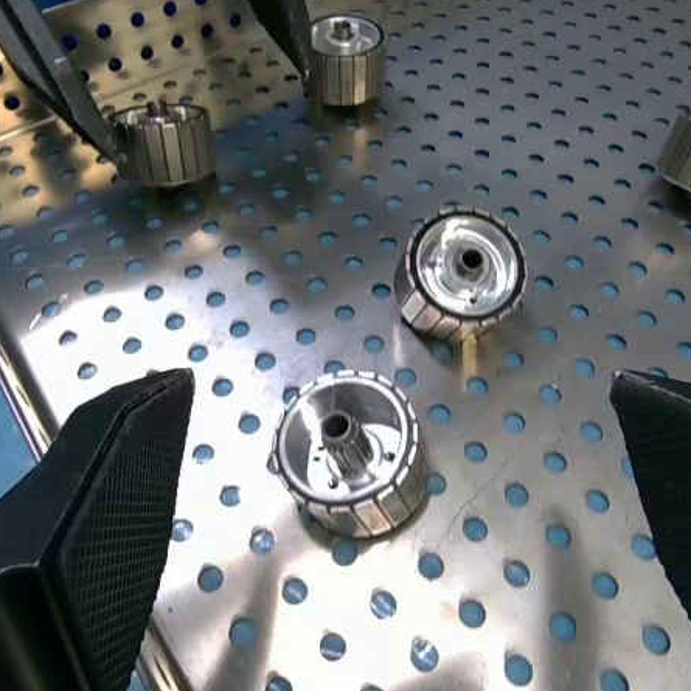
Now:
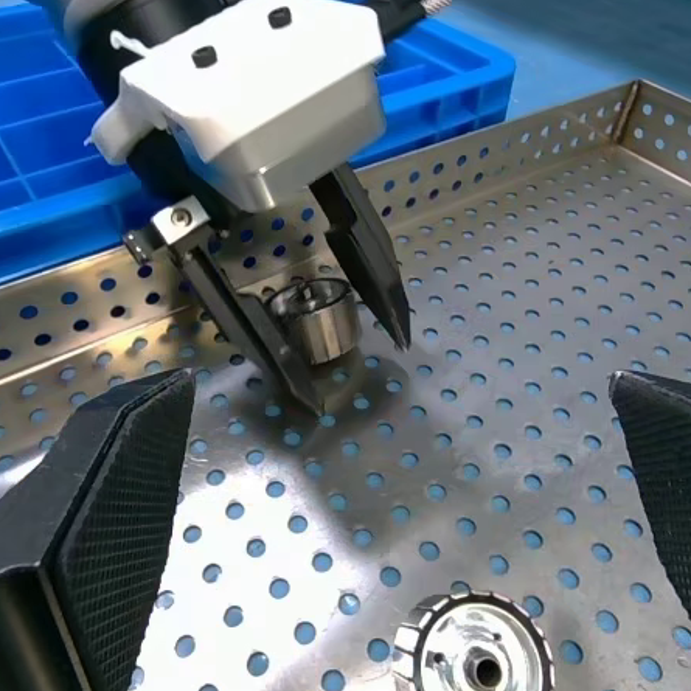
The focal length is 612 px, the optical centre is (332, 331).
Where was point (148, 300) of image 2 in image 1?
[144, 54]
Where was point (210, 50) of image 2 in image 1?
out of view
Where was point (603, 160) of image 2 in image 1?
out of view
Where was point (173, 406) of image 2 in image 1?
on the gripper
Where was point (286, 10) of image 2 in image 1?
out of view
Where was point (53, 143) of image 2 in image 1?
out of view
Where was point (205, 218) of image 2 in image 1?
out of view
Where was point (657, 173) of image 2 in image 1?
out of view
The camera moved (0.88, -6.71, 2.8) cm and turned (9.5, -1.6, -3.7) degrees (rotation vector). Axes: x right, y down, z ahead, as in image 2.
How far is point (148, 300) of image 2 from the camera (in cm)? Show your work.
In image 1: (144, 54)
Lens distortion: small
With the camera's turn undone = (144, 54) rotated by (-9.5, 1.6, 3.7) degrees = (187, 160)
Parallax in y = 160 - 300 = -140 px
Pixels from centre = 160 - 331 = -171 px
Depth = (focal length * move down - pixels from centre * move ahead) / parallax = (612 * (-6.71) - (-171) * 2.8) / (-140) = (-4106.52 - (-478.8)) / (-140) = -3627.72 / (-140) = 25.9 cm
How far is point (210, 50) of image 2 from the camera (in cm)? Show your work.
In image 1: out of view, so can't triangulate
Depth by eye ≈ 13.0 cm
